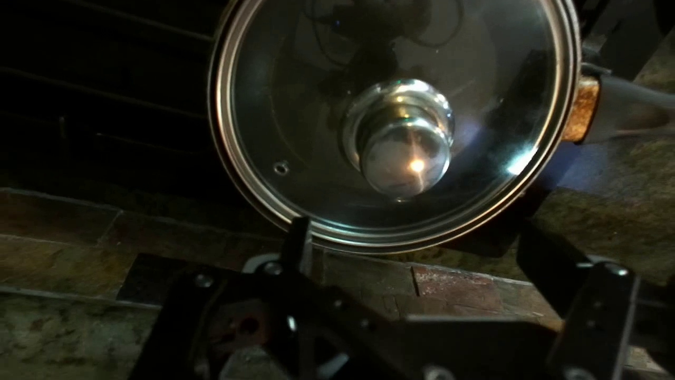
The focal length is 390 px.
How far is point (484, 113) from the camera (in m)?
0.221
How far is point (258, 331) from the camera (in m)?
0.116
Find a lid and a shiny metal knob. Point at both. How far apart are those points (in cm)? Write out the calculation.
Lid: at (392, 99), depth ~ 18.8 cm
Shiny metal knob: at (397, 138), depth ~ 17.7 cm
Difference across the image ~ 2.0 cm
Depth difference = 18.8 - 17.7 = 1.1 cm
Total distance = sqrt(difference across the image**2 + depth difference**2) = sqrt(2.0**2 + 1.1**2) = 2.3 cm
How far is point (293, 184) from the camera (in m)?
0.241
